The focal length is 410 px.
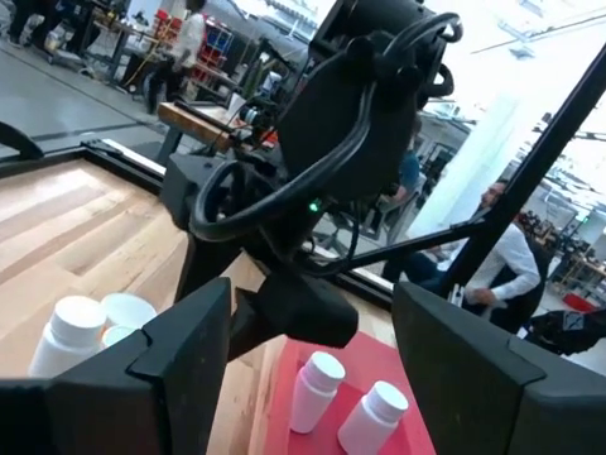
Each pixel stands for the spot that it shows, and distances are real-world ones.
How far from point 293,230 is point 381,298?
59.4cm

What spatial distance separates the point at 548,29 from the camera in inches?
167.84

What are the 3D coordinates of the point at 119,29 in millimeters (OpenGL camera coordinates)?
(-2046, 2198, -4426)

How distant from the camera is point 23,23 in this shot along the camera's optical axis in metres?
4.313

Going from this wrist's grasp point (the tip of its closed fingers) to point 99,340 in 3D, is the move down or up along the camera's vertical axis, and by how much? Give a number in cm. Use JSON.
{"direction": "down", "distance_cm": 6.3}

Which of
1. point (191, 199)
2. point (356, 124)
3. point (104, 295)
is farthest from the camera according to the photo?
point (104, 295)

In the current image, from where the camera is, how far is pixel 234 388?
1.317 feet

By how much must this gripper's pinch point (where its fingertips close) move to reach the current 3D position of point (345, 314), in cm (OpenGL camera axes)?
(2.1, -3.2, -13.6)

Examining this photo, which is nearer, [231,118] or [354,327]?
[354,327]

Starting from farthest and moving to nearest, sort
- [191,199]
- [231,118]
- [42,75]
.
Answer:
[42,75] → [231,118] → [191,199]

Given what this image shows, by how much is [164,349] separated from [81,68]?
17.928 feet

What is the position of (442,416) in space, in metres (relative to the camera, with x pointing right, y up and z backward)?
(0.027, -0.037, -0.082)

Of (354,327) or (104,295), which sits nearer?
(354,327)

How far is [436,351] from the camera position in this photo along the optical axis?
8.4 cm

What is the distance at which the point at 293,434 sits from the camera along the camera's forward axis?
1.273ft

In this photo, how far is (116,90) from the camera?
15.467 feet

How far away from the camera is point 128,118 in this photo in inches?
177.19

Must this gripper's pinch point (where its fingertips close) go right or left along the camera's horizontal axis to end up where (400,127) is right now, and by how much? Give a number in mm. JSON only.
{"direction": "right", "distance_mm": 42}

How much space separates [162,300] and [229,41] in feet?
13.874

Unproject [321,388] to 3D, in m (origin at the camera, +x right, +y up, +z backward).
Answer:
(0.016, -0.147, -0.374)

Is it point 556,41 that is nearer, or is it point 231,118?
point 231,118

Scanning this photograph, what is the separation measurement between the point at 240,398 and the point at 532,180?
1.964 feet

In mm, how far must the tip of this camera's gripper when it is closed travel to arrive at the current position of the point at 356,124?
108

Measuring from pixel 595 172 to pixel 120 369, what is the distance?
5.340 metres

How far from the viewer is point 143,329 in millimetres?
73

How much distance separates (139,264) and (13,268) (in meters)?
0.145

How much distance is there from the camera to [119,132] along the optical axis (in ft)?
12.913
